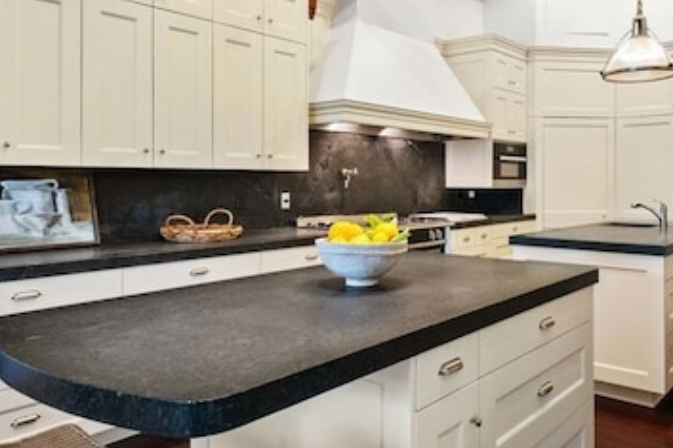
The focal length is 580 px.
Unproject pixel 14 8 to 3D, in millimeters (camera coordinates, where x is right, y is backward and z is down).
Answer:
(-1420, -2803, -983)

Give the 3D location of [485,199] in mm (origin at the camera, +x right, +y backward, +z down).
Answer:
(1602, -5999, -267)

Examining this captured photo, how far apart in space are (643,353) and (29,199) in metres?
3.26

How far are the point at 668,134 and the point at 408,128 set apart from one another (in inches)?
113

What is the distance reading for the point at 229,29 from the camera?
359cm

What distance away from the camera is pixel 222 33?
356 cm

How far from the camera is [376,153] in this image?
5.00m

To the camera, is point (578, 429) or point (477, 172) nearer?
point (578, 429)

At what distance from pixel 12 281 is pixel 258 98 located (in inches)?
68.3

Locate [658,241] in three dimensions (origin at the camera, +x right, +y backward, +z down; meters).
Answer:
(1.80, -3.00, 0.10)

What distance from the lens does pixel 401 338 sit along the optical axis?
1274mm

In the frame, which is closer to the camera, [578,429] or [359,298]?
[359,298]

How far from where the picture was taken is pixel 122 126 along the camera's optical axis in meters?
3.20

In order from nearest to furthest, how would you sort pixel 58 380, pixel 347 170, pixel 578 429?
1. pixel 58 380
2. pixel 578 429
3. pixel 347 170

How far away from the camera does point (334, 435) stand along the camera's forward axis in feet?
4.93

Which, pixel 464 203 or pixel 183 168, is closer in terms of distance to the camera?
pixel 183 168

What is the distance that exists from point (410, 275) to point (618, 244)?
5.03ft

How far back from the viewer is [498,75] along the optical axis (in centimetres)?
531

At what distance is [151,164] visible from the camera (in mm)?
3326

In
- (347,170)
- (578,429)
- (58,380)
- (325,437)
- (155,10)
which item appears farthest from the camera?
(347,170)

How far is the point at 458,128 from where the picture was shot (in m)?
4.84

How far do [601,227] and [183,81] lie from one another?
2909mm

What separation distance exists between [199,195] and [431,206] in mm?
2519
